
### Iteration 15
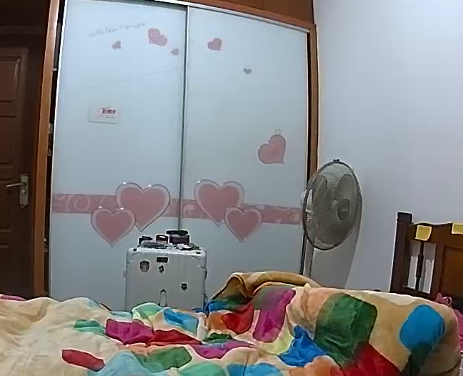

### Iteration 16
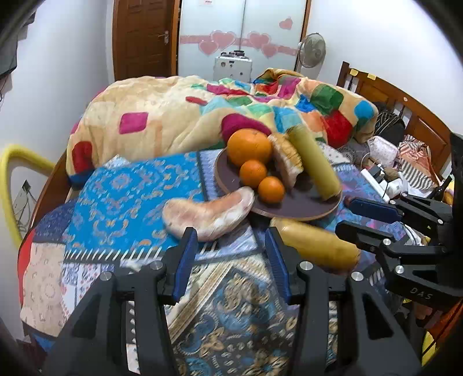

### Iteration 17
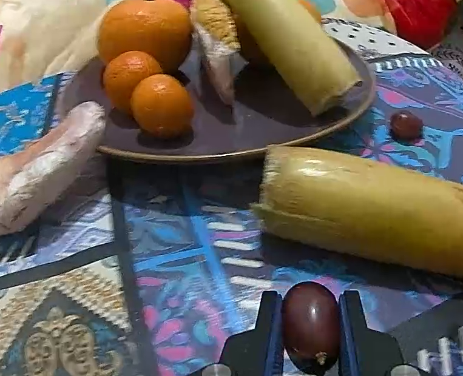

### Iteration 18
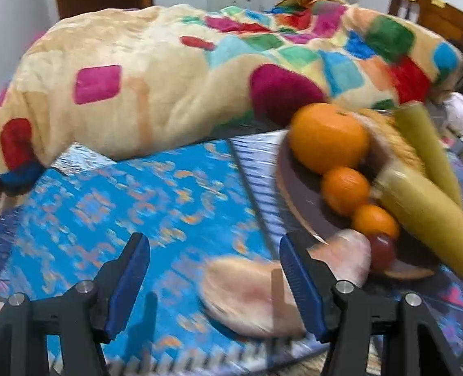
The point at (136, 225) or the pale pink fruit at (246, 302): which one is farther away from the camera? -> the point at (136, 225)
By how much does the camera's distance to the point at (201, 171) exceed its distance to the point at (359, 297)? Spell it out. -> fifteen centimetres
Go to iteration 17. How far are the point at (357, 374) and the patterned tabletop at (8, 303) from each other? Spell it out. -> fourteen centimetres
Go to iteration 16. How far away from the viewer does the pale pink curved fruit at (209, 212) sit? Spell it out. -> eighteen centimetres
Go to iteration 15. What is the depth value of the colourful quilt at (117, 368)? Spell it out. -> sixty-three centimetres
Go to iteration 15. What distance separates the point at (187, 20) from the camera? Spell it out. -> two hundred thirty-eight centimetres
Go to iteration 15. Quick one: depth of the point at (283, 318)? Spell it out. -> one hundred four centimetres
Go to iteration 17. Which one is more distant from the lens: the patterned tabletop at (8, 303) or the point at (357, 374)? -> the patterned tabletop at (8, 303)
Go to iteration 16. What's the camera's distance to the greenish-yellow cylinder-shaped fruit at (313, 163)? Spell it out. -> twenty-one centimetres
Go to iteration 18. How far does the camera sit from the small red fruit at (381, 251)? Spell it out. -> thirteen centimetres
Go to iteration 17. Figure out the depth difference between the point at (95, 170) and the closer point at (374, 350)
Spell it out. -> ten centimetres
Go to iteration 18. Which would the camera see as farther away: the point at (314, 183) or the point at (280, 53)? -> the point at (280, 53)
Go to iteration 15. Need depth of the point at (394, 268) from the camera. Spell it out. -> one hundred eighty-six centimetres
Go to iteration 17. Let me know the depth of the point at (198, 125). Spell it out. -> twenty centimetres
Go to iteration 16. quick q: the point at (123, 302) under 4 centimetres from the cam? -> no
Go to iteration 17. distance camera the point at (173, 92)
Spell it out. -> eighteen centimetres
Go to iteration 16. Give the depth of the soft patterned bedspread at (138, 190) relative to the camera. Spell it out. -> twenty-three centimetres
